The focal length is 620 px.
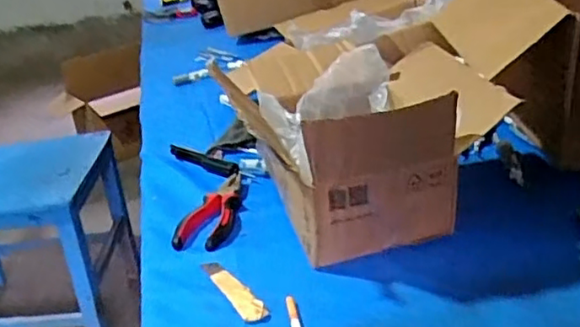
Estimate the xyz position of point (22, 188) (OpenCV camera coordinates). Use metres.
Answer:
(-0.585, 0.054, 1.353)

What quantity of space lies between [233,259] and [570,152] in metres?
0.378

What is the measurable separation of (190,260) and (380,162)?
231mm

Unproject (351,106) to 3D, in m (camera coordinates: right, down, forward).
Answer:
(0.073, -0.068, 0.742)

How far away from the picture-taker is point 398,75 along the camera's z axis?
0.718 m

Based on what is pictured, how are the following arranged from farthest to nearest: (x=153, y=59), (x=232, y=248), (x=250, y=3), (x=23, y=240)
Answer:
1. (x=23, y=240)
2. (x=250, y=3)
3. (x=153, y=59)
4. (x=232, y=248)

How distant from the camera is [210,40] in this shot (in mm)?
1434

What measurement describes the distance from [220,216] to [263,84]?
172 millimetres

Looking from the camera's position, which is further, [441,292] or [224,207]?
[224,207]

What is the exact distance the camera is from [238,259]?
2.102 ft

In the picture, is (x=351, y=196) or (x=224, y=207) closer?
(x=351, y=196)

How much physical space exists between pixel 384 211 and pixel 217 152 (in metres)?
0.345

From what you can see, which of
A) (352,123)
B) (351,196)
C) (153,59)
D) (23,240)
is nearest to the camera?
(352,123)

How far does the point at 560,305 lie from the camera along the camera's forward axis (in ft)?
1.714

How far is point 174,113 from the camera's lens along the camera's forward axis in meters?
1.103

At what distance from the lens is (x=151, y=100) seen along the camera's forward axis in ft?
3.942

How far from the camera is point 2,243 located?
1.687 meters

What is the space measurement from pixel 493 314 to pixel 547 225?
15.5 centimetres

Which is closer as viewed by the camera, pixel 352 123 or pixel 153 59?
pixel 352 123

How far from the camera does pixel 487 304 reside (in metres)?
0.533

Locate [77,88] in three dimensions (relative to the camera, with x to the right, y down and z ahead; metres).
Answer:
(-0.830, -0.294, 2.417)

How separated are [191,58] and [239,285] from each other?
0.831m

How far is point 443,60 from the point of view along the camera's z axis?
2.299 ft
